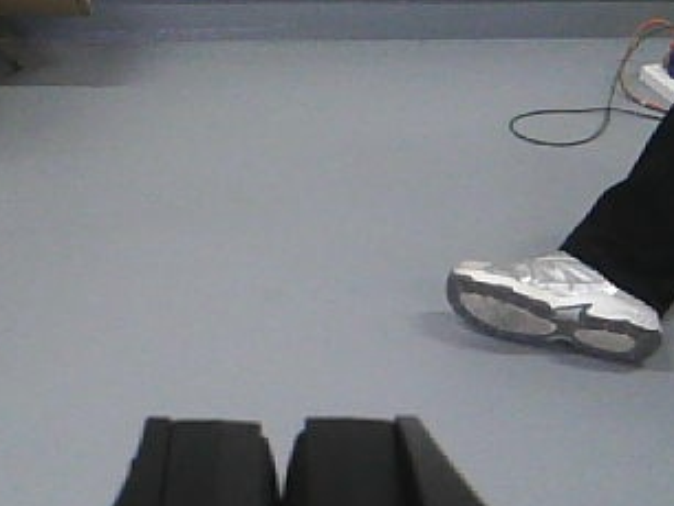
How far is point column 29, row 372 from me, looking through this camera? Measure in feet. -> 4.9 feet
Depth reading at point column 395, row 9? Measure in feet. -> 8.1 feet
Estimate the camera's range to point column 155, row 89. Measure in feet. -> 7.4 feet
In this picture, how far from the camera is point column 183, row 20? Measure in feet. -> 8.0 feet
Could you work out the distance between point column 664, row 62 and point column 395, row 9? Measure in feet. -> 1.9 feet
